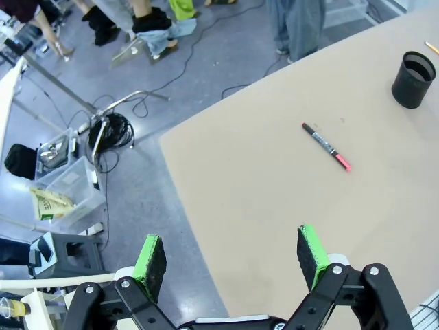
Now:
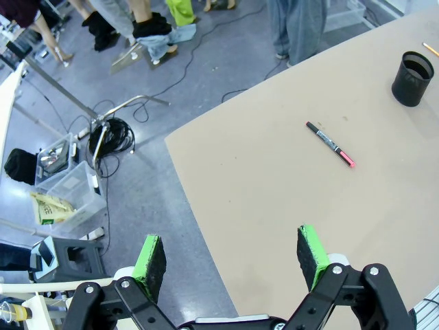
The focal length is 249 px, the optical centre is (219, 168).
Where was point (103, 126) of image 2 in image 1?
[103, 121]
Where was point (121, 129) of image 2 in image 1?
[120, 124]
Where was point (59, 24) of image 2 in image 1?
[59, 18]
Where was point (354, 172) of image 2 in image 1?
[350, 175]
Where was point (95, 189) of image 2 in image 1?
[94, 184]
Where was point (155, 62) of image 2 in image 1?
[155, 57]
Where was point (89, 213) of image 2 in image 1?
[88, 208]
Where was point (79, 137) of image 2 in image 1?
[78, 132]
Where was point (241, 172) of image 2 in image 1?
[235, 174]
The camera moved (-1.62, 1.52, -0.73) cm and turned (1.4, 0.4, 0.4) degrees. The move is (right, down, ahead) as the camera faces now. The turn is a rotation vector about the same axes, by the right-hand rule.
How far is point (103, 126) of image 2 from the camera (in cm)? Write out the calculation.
Match in image 1: (103, 121)
Lens distortion: too large to triangulate
Estimated depth ≈ 176.4 cm
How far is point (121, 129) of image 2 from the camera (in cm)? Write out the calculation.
Match in image 1: (120, 124)
Lens distortion: too large to triangulate
Estimated depth ≈ 185.5 cm
